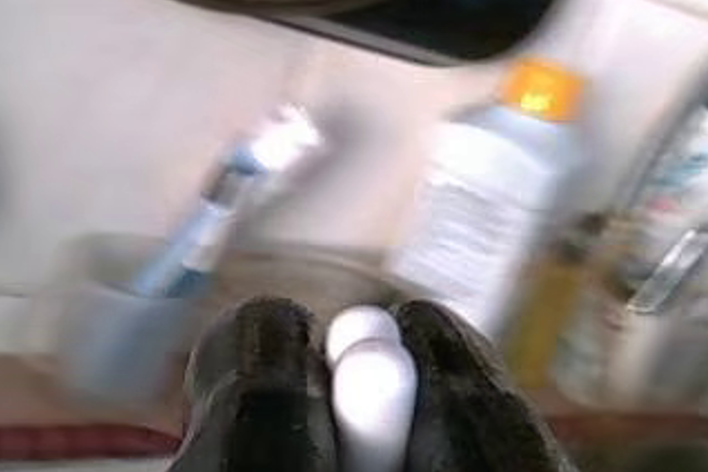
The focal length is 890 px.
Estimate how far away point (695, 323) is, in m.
0.650
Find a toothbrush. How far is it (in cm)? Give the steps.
Pixel: (263, 163)
Opposite edges: (150, 296), (308, 115)
Size in pixels = sqrt((308 - 150)^2 + (296 - 115)^2) = 240 px
Real size ≈ 11.8 cm
Distance = focal length * real size / size in pixels = 890 * 11.8 / 240 = 43.8 cm
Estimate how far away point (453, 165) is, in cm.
48.7
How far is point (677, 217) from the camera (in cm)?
59.2
